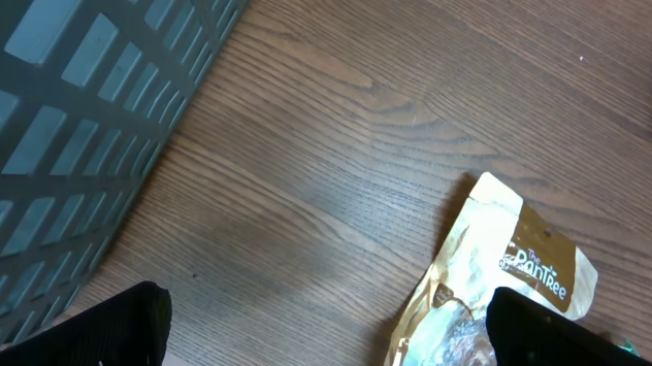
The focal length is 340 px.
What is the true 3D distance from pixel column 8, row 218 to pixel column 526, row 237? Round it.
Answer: 32 centimeters
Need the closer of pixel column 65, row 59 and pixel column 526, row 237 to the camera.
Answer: Pixel column 65, row 59
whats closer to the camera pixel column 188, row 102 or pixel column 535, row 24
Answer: Pixel column 188, row 102
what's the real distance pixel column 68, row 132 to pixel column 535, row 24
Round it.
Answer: 37 centimeters
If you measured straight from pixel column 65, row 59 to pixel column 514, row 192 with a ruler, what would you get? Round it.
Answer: 31 centimeters
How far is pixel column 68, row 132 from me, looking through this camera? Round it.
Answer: 14 centimeters
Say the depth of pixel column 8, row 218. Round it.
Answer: 13 centimeters
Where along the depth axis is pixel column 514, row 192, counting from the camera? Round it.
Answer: 28 centimeters
